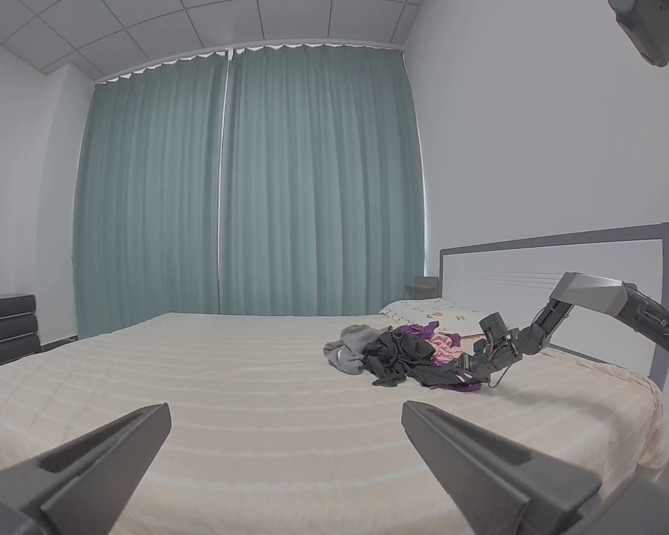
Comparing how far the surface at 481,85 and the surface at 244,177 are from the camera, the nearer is the surface at 481,85.
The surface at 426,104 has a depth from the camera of 1.92 m.
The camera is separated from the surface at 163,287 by 1.83 m.
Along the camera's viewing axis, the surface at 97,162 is 1.73 m out.
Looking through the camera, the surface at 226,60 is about 1.92 m away.
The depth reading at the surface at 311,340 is 1.09 m.
